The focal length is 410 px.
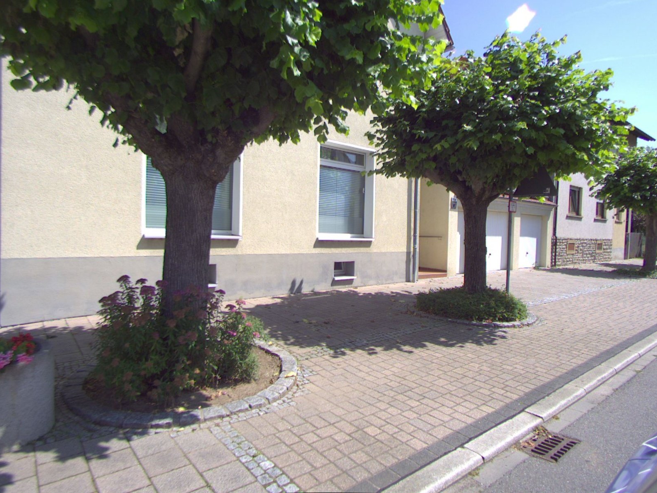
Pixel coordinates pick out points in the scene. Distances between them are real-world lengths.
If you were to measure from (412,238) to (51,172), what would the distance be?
8262 millimetres

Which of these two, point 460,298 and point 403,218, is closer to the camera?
point 460,298

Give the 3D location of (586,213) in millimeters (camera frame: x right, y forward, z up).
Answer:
(12382, 19582, 1546)

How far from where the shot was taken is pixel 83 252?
20.3ft

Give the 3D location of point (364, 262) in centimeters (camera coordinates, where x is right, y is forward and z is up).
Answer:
(90, 1007, -38)

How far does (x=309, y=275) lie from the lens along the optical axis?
353 inches

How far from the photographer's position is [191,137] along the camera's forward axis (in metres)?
3.73

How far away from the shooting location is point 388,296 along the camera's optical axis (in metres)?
8.71

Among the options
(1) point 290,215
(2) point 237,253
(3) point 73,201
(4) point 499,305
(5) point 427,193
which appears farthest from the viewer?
(5) point 427,193

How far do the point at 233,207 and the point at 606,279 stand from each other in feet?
39.8

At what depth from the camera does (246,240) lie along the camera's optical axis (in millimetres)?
7974

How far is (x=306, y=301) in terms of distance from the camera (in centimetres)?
779

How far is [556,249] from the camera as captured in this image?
17642 mm

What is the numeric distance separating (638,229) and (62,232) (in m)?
33.0

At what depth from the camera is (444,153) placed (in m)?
6.59

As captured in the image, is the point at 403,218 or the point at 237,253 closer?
the point at 237,253

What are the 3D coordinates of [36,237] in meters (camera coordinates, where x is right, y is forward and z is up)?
(-4.18, 5.83, 0.13)

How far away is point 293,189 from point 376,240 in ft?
9.06

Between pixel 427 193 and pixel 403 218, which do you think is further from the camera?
pixel 427 193

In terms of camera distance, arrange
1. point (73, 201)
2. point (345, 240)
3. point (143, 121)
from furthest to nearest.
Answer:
1. point (345, 240)
2. point (73, 201)
3. point (143, 121)

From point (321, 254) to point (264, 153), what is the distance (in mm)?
2487

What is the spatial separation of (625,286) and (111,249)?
12941mm

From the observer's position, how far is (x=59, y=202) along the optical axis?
5.99 m
